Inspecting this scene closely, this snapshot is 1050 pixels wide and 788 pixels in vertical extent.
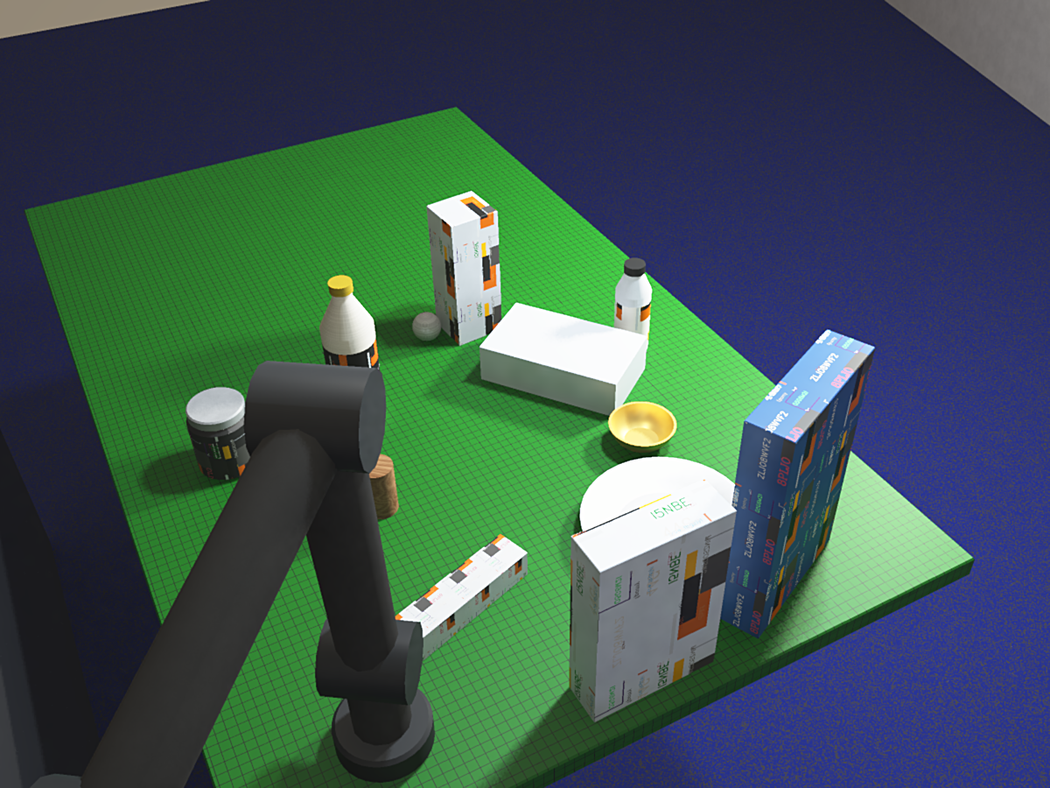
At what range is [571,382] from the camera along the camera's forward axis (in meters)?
1.45

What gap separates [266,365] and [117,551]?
1.78m

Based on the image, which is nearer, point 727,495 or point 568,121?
point 727,495

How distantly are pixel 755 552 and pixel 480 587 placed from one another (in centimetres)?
30.2

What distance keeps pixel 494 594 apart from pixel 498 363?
39.3 cm

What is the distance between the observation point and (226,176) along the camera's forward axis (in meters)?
2.01

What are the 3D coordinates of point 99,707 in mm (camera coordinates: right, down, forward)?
(-818, 603, 2042)

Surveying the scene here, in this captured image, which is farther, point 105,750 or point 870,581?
point 870,581

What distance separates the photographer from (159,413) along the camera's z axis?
4.841 ft

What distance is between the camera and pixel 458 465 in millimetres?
1384

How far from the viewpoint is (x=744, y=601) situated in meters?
1.14

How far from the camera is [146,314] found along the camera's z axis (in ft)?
5.45

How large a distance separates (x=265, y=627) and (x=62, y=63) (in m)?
4.08

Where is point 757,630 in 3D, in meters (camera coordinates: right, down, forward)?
(0.252, 0.257, 1.154)

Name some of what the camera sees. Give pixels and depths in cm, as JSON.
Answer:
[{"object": "bowl", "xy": [642, 426], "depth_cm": 142.8}]

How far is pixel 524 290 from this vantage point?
1695 millimetres

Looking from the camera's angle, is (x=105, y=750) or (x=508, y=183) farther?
(x=508, y=183)

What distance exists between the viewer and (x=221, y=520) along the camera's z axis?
28.33 inches
